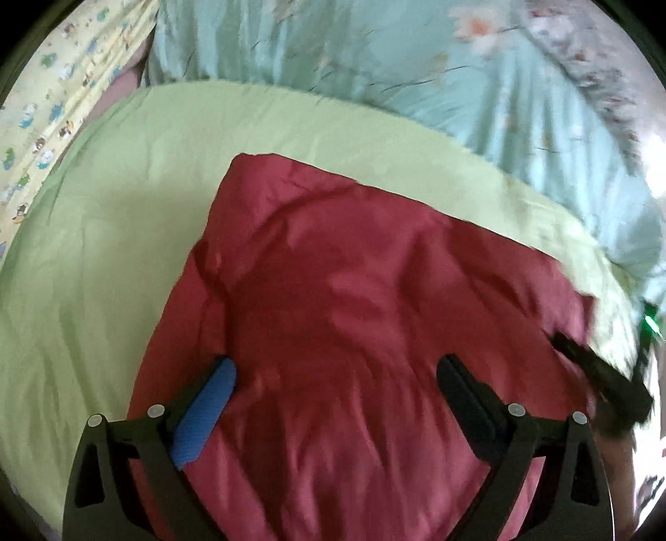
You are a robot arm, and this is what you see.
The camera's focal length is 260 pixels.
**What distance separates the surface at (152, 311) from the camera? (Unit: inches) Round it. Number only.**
7

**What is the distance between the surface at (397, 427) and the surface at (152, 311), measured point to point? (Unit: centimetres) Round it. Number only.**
21

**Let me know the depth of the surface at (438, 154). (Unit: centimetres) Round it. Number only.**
39

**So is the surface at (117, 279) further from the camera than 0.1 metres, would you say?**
Yes

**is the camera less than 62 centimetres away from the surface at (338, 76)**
Yes

